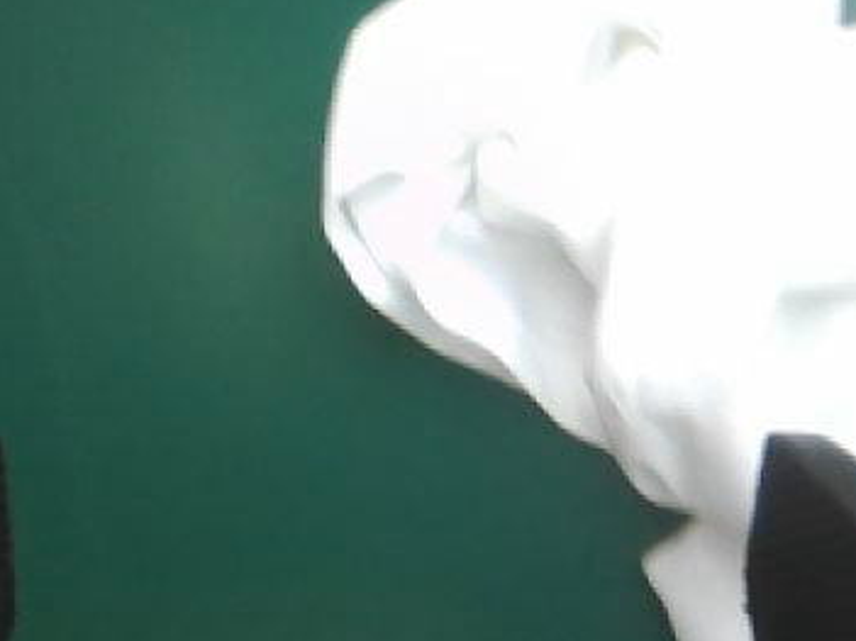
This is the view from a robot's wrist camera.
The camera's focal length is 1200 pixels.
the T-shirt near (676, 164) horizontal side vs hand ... Right
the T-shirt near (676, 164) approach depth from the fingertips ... 10 inches
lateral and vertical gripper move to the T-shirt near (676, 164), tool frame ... Right 4 inches, down 2 inches
